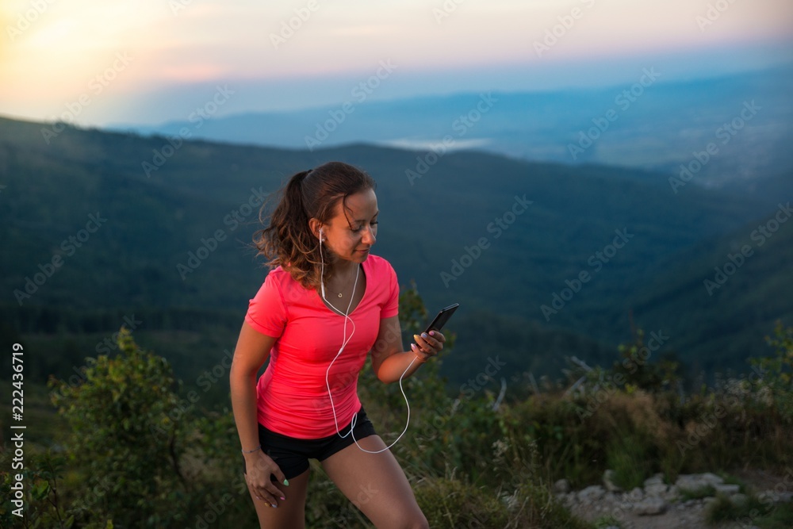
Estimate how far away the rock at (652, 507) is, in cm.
391.5
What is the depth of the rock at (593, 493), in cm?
418.8
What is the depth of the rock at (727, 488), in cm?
393.4
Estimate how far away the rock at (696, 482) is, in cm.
409.0
